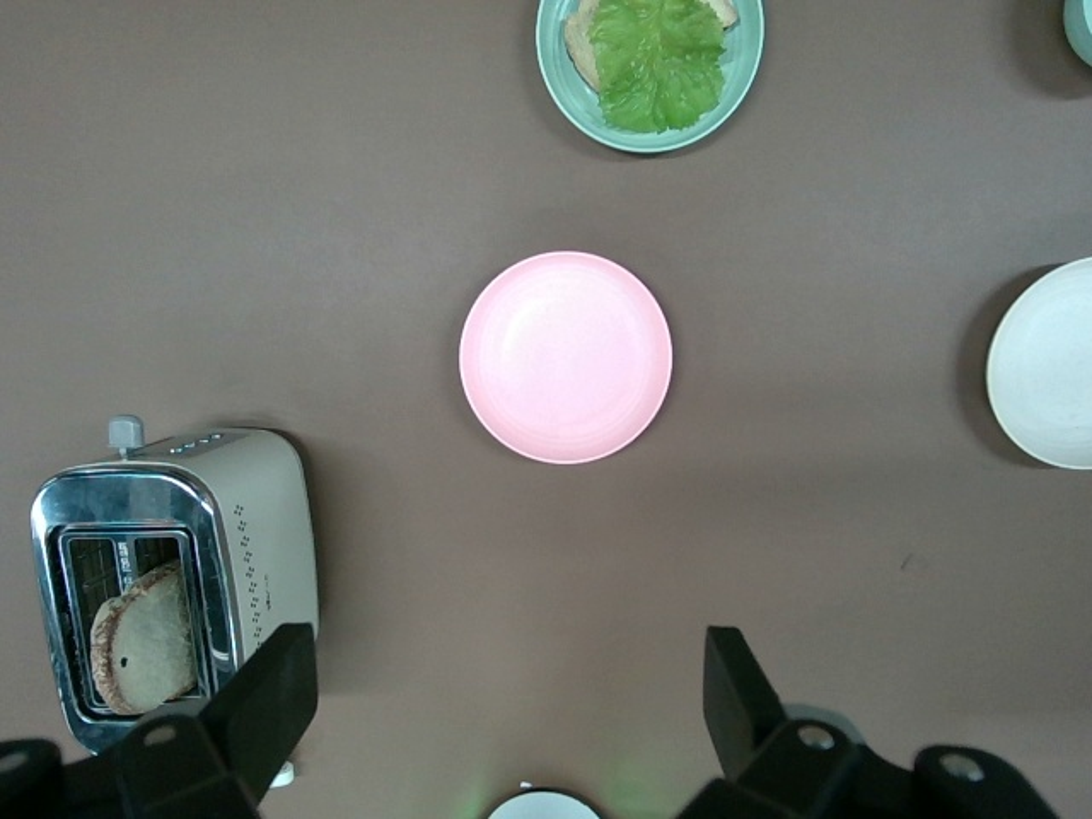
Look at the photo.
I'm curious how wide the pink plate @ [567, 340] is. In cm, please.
19.9 centimeters or so.

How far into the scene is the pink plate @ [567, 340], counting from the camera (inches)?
25.0 inches or so.

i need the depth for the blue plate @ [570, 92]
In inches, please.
That's 23.5 inches.

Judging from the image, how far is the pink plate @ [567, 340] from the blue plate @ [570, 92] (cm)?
The distance is about 22.3 centimeters.

